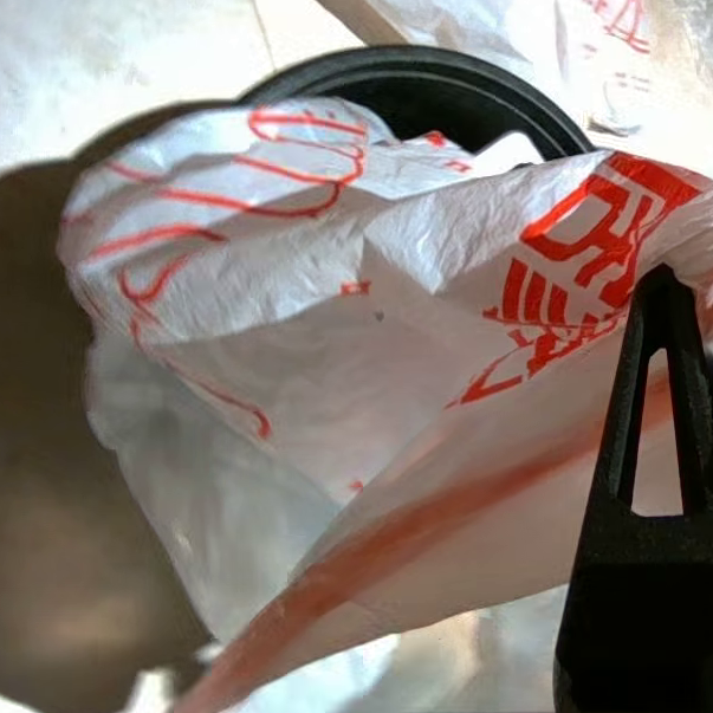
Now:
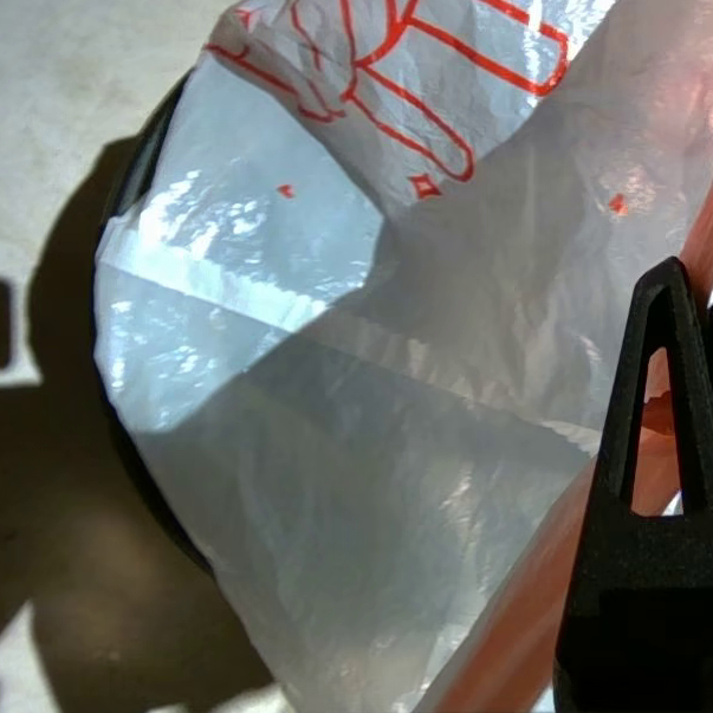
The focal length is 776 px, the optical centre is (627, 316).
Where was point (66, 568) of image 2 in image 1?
[66, 489]
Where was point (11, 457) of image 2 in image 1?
[22, 388]
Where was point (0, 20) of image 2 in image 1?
[38, 3]
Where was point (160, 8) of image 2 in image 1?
[178, 2]
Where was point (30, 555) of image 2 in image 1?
[34, 475]
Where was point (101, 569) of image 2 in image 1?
[96, 492]
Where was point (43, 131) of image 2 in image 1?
[68, 103]
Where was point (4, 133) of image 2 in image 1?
[34, 102]
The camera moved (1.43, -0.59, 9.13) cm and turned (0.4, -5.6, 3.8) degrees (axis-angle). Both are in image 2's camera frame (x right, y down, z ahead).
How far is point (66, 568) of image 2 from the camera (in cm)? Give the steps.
Match in image 1: (66, 489)
Lens distortion: small
Corrected for the turn = (66, 489) rotated by (-0.4, 5.6, -3.8) degrees = (185, 516)
Parallax in x = 185 - 66 = 119 px
Pixels from centre = 185 - 627 = -442 px
Depth = (focal length × move right - pixels from centre × move ahead) / parallax = (776 × 1.43 - (-442) × 9.13) / 119 = (1109.68 - (-4035.46)) / 119 = 5145.14 / 119 = 43.2 cm
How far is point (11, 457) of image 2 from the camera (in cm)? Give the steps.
Match in image 1: (22, 388)
Lens distortion: small
Corrected for the turn = (22, 388) rotated by (-0.4, 5.6, -3.8) degrees = (141, 423)
Parallax in x = 141 - 11 = 130 px
Pixels from centre = 141 - 627 = -486 px
Depth = (focal length × move right - pixels from centre × move ahead) / parallax = (776 × 1.43 - (-486) × 9.13) / 130 = (1109.68 - (-4437.18)) / 130 = 5546.86 / 130 = 42.7 cm
